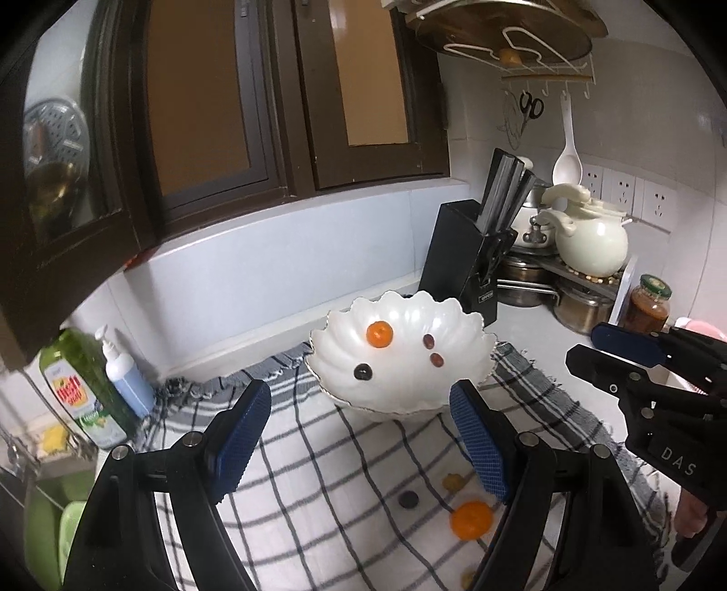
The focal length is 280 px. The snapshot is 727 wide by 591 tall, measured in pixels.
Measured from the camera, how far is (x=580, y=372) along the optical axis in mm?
117

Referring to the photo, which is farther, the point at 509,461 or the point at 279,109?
the point at 279,109

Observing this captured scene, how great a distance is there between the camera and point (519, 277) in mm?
516

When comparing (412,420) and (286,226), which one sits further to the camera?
(286,226)

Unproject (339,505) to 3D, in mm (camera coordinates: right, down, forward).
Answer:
(-24, 224, 261)

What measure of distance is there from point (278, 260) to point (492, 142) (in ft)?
1.910

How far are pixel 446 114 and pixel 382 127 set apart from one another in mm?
182

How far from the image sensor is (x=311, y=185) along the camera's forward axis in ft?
1.619

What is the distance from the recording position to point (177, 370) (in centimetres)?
43.0

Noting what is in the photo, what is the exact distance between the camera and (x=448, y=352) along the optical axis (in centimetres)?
44.7

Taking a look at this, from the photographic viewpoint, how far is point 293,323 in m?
0.514

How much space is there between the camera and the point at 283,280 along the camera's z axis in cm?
48.1

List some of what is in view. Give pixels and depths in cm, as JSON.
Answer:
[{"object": "checked cloth", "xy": [318, 478], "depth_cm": 29.5}, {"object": "white scalloped bowl", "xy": [455, 327], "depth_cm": 46.5}, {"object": "dark grape", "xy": [362, 372], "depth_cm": 41.5}]

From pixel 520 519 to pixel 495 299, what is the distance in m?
0.511

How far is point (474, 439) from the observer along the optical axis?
0.087 metres

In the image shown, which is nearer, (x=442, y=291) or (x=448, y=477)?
(x=448, y=477)

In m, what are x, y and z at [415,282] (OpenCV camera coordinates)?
(0.124, -0.059, 0.613)

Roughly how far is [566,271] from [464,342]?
24.6cm
